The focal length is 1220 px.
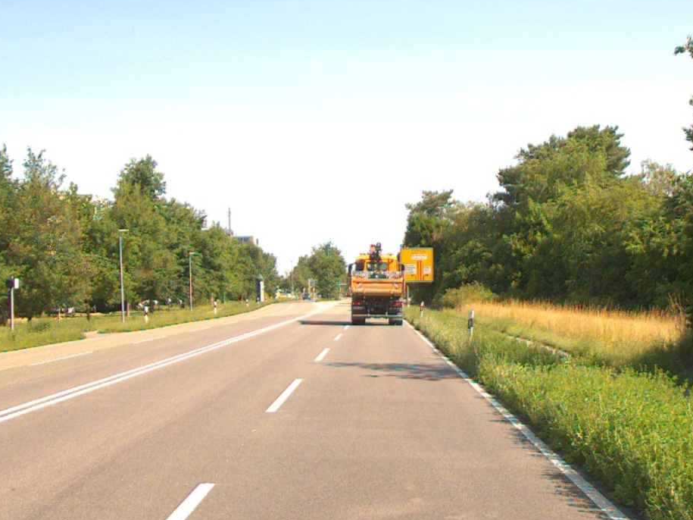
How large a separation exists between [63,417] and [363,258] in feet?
157

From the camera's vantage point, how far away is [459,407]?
16.6 meters

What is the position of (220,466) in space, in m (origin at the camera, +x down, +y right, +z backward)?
(1.73, -1.11, -10.77)

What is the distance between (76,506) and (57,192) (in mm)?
66335

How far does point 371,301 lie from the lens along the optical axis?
5758cm

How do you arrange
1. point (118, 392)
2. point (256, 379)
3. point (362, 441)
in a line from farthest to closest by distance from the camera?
point (256, 379)
point (118, 392)
point (362, 441)

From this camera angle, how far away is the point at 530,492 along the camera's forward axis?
946cm

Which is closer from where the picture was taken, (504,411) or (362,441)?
(362,441)

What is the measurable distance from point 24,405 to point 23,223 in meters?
55.8

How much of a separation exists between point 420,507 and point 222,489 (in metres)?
1.71

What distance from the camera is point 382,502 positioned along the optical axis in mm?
9032

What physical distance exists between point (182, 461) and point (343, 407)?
5.54m

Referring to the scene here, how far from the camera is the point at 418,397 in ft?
59.5

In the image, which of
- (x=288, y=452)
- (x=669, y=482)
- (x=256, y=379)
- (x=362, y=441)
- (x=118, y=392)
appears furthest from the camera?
(x=256, y=379)

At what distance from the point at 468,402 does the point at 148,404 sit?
177 inches

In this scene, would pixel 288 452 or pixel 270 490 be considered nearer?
pixel 270 490

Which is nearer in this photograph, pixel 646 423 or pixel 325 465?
pixel 646 423

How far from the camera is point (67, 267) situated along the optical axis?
71.8m

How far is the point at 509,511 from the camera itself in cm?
865

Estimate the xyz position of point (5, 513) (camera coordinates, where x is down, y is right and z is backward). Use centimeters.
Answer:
(167, -234, -852)

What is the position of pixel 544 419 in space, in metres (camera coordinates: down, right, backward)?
(1.70, 2.22, -13.59)

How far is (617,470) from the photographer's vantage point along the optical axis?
9.61m

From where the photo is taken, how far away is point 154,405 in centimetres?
1656
